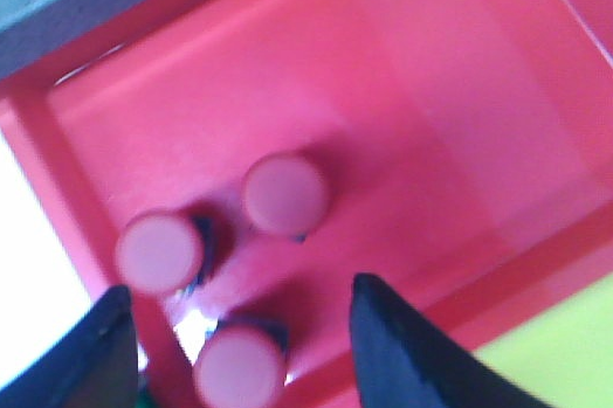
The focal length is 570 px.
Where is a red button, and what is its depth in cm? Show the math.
Pixel: (241, 367)
Opposite edges: (206, 407), (273, 340)
Apparent size = sqrt((273 - 206)^2 + (407 - 340)^2) = 95 px
Physical size: about 3.8 cm
Depth = focal length * physical size / apparent size = 570 * 3.8 / 95 = 22.8 cm
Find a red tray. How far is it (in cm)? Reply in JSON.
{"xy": [422, 49], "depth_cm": 32.9}
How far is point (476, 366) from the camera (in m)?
0.08
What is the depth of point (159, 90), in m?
0.34
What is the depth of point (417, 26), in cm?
33.1
